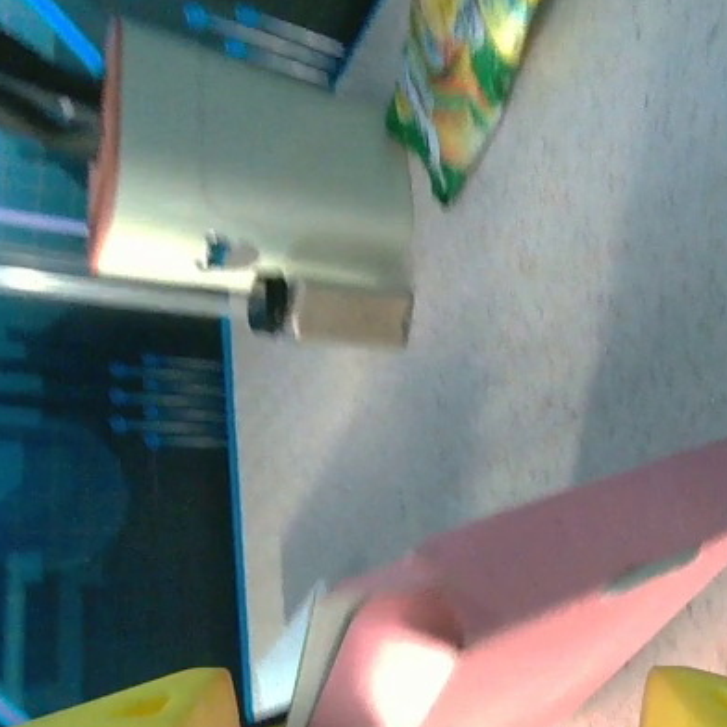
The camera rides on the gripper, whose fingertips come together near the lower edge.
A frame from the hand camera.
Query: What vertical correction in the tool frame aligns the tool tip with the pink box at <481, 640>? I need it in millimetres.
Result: 42 mm down.
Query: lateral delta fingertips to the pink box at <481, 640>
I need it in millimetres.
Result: 10 mm right.
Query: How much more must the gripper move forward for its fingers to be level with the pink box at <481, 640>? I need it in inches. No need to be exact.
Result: 2 in.
